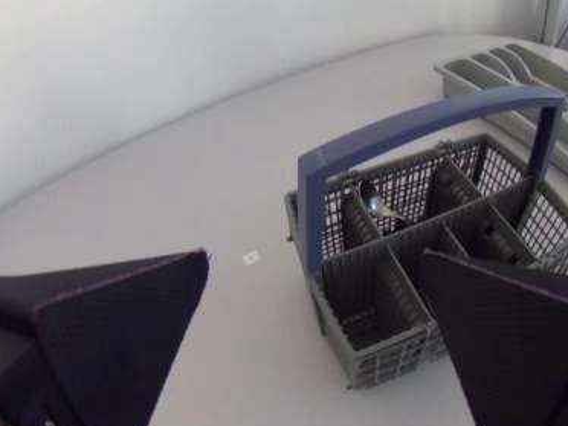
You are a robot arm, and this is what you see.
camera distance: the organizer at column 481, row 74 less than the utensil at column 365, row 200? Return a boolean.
false
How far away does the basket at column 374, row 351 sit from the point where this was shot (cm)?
approx. 19.3 cm
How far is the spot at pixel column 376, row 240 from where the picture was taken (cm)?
approx. 24.2 cm
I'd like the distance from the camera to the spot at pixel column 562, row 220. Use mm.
approx. 228 mm
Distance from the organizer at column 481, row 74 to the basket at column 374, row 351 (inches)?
approx. 22.0 in
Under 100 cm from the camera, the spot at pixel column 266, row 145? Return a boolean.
true
